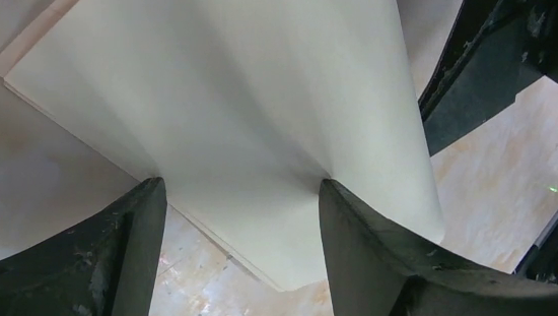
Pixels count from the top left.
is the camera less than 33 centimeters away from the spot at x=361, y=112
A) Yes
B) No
A
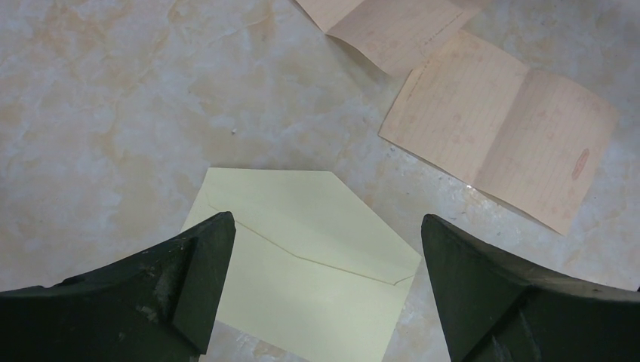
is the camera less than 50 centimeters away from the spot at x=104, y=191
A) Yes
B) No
A
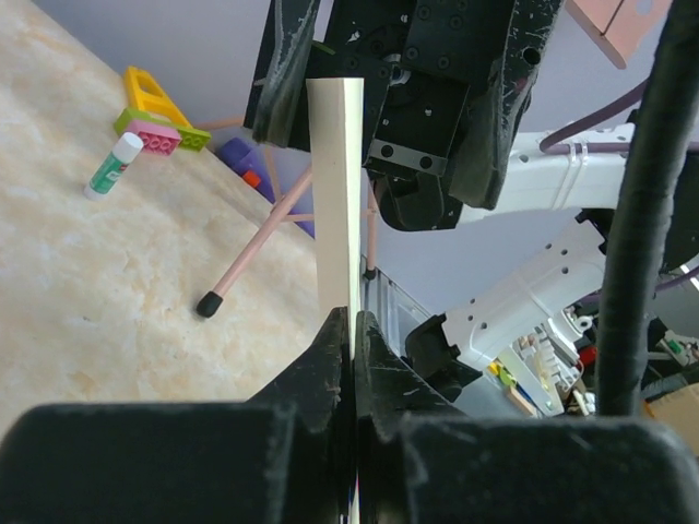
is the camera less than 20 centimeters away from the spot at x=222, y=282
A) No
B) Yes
A
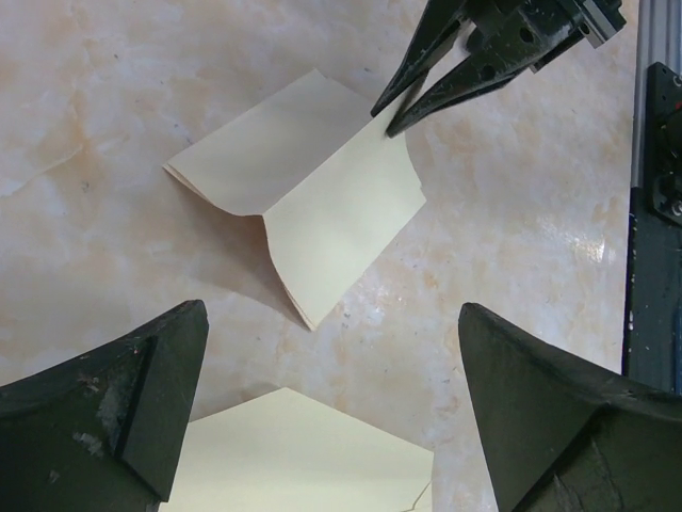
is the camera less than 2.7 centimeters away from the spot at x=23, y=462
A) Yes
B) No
B
